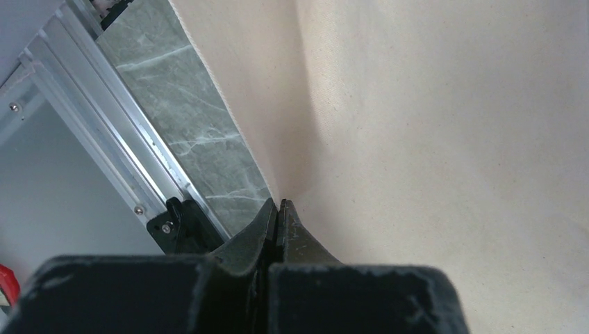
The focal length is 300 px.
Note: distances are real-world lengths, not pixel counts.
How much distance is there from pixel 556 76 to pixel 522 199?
79mm

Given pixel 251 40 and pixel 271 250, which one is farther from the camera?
pixel 251 40

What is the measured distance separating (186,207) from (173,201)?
0.016m

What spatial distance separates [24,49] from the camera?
0.936ft

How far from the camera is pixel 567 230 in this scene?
198mm

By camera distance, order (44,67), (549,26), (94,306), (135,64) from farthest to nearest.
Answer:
(44,67), (135,64), (549,26), (94,306)

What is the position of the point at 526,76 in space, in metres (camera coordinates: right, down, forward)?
(0.139, -0.055, 0.177)

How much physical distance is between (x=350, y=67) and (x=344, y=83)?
0.43 inches

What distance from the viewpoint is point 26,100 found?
30.8 cm

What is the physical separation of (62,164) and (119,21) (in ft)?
0.586

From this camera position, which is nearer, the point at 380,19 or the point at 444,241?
the point at 380,19

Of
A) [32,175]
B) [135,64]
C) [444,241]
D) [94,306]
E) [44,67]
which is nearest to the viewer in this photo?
[94,306]

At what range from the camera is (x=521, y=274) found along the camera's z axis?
0.213 meters

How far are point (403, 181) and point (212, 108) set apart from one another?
16.8 cm

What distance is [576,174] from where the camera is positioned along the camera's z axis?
186mm

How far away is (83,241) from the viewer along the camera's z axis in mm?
369

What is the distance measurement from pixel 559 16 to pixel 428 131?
89mm

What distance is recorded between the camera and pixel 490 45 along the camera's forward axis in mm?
176

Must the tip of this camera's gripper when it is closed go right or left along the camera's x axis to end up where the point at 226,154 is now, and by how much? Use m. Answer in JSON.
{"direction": "left", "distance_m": 0.055}

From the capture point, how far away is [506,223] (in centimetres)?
20.7

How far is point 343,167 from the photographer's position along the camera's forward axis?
0.704 ft

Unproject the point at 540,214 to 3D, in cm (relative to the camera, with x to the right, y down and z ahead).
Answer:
(16.7, 3.1, 20.0)

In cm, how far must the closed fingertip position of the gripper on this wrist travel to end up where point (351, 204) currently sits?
8.7

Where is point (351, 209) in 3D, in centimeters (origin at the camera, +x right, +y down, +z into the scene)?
(4.3, 3.0, 22.3)

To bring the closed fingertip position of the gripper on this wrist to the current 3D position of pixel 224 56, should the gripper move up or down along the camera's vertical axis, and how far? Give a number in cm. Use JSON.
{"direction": "up", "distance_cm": 8.5}

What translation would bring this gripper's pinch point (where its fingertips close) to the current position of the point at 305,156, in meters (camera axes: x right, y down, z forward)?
(0.014, -0.026, 0.057)

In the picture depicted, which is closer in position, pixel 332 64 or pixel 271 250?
pixel 271 250
